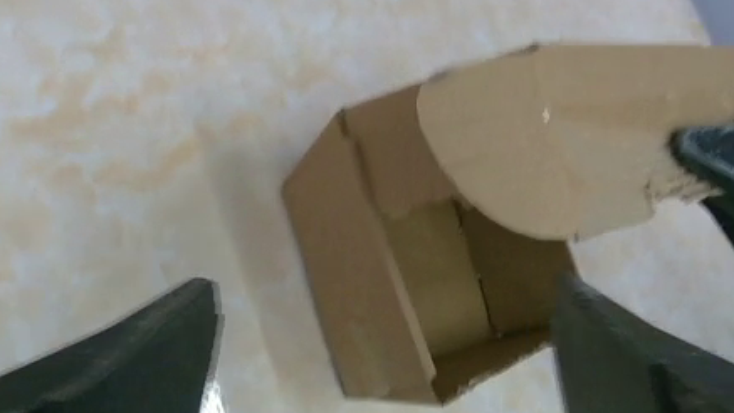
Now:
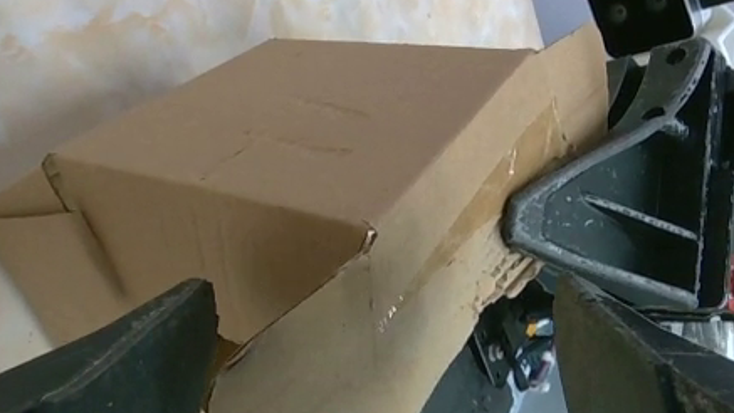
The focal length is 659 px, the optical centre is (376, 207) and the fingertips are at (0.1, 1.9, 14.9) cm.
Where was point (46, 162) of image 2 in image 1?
[339, 114]
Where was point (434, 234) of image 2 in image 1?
[589, 94]
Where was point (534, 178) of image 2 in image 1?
[702, 125]
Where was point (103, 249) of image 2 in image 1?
[363, 165]
